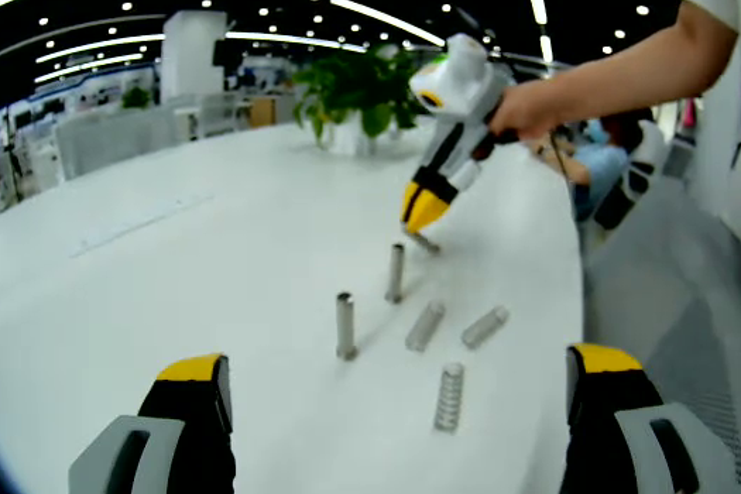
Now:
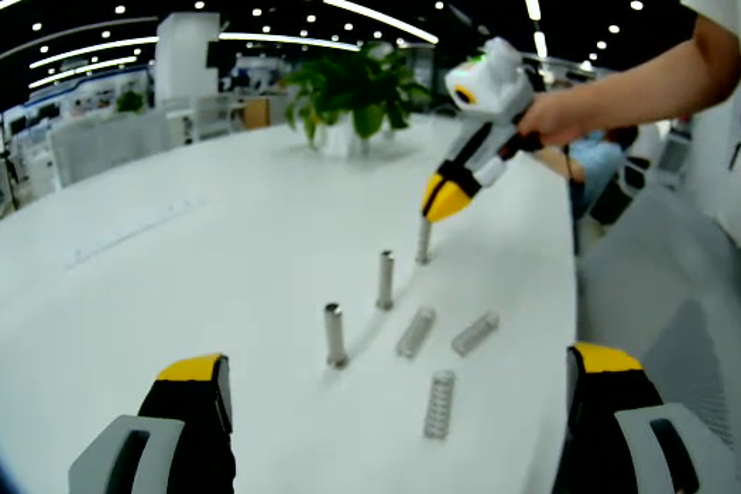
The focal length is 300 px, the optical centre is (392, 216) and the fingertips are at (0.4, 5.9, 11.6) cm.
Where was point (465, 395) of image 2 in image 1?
[474, 388]
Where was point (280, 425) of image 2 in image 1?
[287, 417]
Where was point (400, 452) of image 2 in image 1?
[409, 445]
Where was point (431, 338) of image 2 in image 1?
[440, 331]
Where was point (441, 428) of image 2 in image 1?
[452, 420]
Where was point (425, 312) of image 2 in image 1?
[435, 306]
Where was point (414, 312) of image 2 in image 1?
[424, 306]
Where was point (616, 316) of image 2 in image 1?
[621, 317]
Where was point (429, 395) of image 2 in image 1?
[439, 388]
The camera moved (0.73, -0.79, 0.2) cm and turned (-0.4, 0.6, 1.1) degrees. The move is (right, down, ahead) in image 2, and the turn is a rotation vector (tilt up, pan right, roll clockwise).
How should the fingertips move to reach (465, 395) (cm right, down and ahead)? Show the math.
Same point in image 1: (474, 388)
Lens distortion: too large to triangulate
Depth ≈ 18.7 cm
Right of the camera ≈ 5.3 cm
Down from the camera ≈ 13.2 cm
From the fingertips = (right, down, depth) − fingertips = (5.3, 13.2, 18.7) − (0.4, 5.9, 11.6) = (4.9, 7.3, 7.1) cm
Would closing now pinch that exact spot? no
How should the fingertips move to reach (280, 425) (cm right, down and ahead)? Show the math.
Same point in image 1: (287, 417)
Lens distortion: too large to triangulate
Depth ≈ 15.2 cm
Right of the camera ≈ -7.4 cm
Down from the camera ≈ 13.8 cm
From the fingertips = (right, down, depth) − fingertips = (-7.4, 13.8, 15.2) − (0.4, 5.9, 11.6) = (-7.8, 7.9, 3.6) cm
Would closing now pinch that exact spot? no
